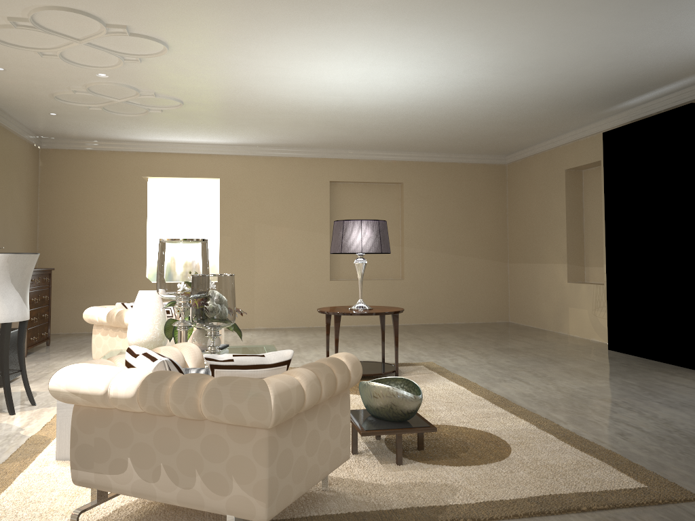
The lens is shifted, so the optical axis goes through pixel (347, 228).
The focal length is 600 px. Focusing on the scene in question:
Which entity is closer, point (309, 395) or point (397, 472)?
point (309, 395)

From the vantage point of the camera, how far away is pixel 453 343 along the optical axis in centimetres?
634

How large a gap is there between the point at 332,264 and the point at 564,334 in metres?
3.06

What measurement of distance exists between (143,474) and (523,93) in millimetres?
4603

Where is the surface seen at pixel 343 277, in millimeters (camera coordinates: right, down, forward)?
(-51, 675, 8191)

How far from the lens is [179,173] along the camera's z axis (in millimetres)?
7683

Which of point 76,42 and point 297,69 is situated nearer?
point 76,42

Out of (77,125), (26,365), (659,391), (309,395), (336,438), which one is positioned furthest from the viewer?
(77,125)

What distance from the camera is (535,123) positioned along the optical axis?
6.53 metres

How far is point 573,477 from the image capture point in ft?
7.95

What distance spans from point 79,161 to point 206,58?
3.83 meters

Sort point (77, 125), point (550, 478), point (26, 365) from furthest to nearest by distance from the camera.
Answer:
point (77, 125)
point (26, 365)
point (550, 478)

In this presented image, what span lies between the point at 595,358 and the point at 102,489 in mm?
4582

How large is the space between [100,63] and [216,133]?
254 centimetres

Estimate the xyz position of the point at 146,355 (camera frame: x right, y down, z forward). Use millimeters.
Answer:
(-677, 428, 2030)

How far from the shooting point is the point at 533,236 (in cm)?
783

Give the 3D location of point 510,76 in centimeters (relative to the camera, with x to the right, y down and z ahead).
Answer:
(132, -123, 486)

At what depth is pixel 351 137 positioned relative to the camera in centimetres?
728

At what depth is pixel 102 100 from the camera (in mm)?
5569

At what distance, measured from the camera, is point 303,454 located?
73.1 inches

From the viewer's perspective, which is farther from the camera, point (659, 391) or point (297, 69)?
point (297, 69)

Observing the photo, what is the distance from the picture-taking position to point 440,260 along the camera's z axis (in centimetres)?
832

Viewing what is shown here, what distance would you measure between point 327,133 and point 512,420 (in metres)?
4.53
